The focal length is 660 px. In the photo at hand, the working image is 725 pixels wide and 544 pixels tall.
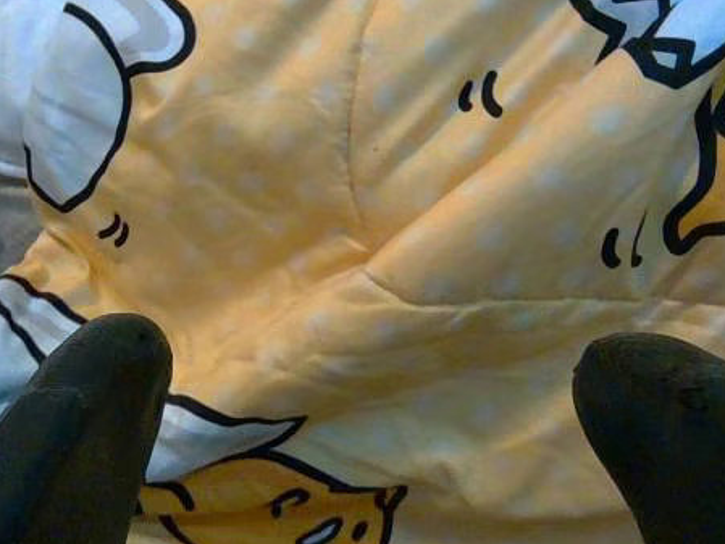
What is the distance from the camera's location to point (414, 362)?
10.35 inches

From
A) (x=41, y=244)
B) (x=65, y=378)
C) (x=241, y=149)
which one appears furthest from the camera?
(x=41, y=244)

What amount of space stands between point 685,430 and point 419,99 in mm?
215

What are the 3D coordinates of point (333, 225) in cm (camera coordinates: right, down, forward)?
(-1.3, -2.1, 29.3)

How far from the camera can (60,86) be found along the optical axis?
359 mm

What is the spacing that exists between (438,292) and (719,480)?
7.07 inches

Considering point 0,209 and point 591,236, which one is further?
point 0,209

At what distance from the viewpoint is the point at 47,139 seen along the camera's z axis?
0.366 metres

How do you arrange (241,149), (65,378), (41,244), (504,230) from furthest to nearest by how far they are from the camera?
1. (41,244)
2. (241,149)
3. (504,230)
4. (65,378)

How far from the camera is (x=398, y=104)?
275mm

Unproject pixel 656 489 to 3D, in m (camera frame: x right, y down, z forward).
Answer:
(0.038, 0.028, 0.085)

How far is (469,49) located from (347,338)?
0.125 metres

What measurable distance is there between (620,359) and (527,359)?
185 mm

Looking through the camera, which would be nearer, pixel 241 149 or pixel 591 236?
pixel 591 236

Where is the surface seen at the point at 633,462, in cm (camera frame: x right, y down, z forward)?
(3.7, 2.6, 9.0)

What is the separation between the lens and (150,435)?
0.306 feet

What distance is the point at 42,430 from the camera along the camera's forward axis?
0.065m

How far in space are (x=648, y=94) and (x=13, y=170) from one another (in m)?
0.354

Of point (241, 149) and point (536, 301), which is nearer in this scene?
point (536, 301)

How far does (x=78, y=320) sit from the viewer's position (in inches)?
13.77

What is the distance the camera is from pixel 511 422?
0.917 feet

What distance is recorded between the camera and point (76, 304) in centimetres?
35.7

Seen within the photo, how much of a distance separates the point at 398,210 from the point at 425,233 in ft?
0.084
